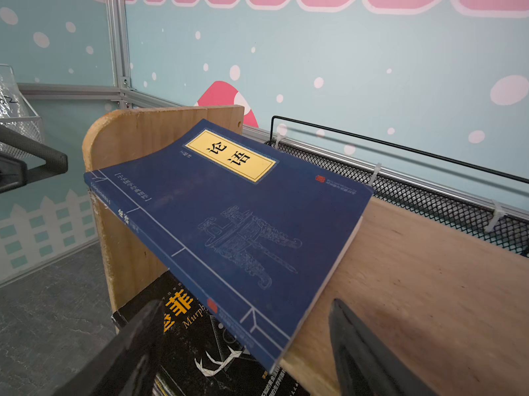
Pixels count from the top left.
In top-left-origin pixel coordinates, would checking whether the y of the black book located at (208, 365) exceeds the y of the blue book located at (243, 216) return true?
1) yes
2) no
1) yes
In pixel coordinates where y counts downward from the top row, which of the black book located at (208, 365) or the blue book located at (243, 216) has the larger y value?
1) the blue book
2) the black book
2) the black book
